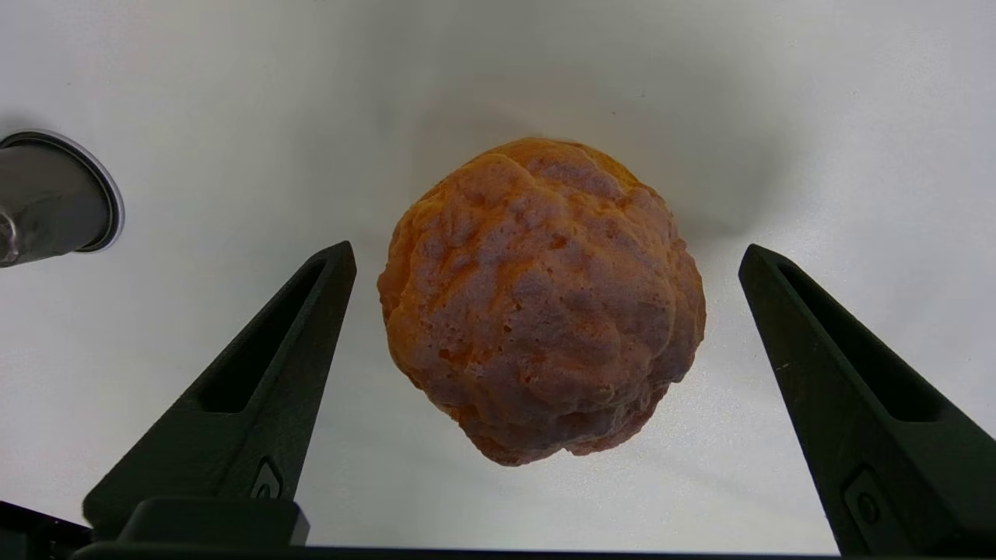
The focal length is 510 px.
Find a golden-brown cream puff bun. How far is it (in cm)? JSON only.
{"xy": [541, 299], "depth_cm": 8.5}
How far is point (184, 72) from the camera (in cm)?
12.8
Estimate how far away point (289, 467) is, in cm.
8.3
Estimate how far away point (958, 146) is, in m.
0.121
